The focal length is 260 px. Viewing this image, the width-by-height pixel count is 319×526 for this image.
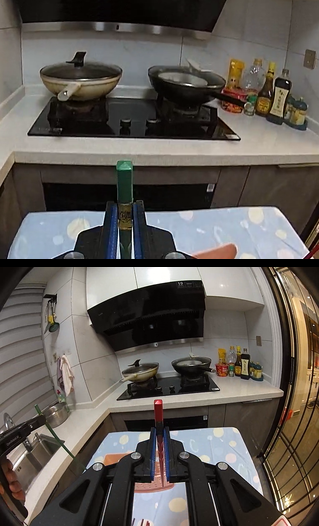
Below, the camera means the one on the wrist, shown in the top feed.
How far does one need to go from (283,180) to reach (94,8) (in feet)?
3.509

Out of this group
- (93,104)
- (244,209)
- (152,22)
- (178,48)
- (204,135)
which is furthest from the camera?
(178,48)

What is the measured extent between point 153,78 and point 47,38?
57.5cm

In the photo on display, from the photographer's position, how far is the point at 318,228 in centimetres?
112.3

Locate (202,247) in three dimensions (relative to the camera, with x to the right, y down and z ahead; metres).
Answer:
(0.102, 0.259, 0.528)

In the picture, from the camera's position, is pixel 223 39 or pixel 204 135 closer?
pixel 204 135

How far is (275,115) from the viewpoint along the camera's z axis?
1185 millimetres

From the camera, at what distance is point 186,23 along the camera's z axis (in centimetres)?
113.4

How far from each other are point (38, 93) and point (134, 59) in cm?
51.3

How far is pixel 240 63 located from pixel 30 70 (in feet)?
3.580

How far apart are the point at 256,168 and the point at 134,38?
0.807 m

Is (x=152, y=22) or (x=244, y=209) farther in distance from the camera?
(x=152, y=22)

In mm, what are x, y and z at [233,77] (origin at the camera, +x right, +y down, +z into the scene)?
(401, -281, 1333)

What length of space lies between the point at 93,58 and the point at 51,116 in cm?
42.9

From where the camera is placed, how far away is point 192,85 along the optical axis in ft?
3.060

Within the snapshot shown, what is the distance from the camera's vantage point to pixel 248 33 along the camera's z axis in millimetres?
1298

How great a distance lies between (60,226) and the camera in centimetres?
51.3

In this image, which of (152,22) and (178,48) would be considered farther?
(178,48)

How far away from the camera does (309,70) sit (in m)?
1.193

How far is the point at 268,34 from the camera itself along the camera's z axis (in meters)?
1.319

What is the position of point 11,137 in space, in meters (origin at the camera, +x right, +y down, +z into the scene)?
(-0.488, 0.022, 0.756)

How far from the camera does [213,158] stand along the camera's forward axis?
826 millimetres

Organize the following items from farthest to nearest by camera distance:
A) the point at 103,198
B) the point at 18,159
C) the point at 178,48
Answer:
the point at 178,48 > the point at 103,198 > the point at 18,159
